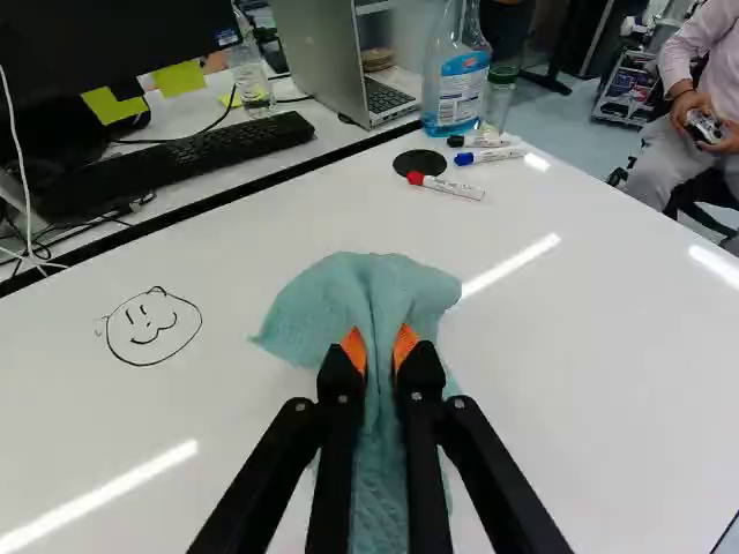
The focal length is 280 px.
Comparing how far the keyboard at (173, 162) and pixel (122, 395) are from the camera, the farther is the keyboard at (173, 162).
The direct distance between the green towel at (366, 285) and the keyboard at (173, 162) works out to 0.47 m.
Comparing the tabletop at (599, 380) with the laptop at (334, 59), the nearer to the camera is the tabletop.
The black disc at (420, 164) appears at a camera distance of 0.46 m.
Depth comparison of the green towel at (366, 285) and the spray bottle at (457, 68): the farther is the spray bottle.
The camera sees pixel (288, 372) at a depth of 0.27 m.
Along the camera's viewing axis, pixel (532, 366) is 0.26 m out.
